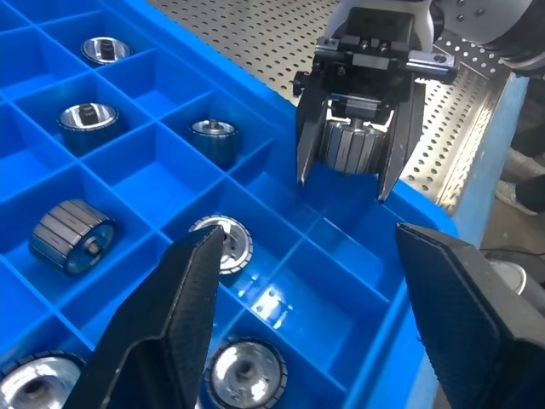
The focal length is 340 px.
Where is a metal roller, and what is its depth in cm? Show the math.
Position in the image: (72, 236)
Edge pixels: (52, 267), (92, 207)
Apparent size = √((92 − 52)² + (267 − 207)²) = 72 px
True size ≈ 3.3 cm
Distance from the camera = focal length × true size / apparent size = 340 × 3.3 / 72 = 15.6 cm
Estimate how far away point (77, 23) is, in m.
0.24
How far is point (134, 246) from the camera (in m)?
0.16
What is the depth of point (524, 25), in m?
0.22
